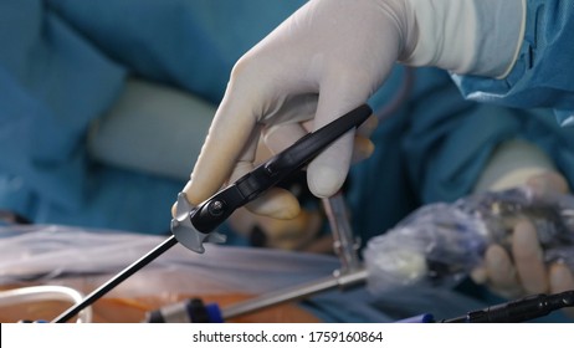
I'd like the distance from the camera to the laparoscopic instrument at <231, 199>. 78.0 cm
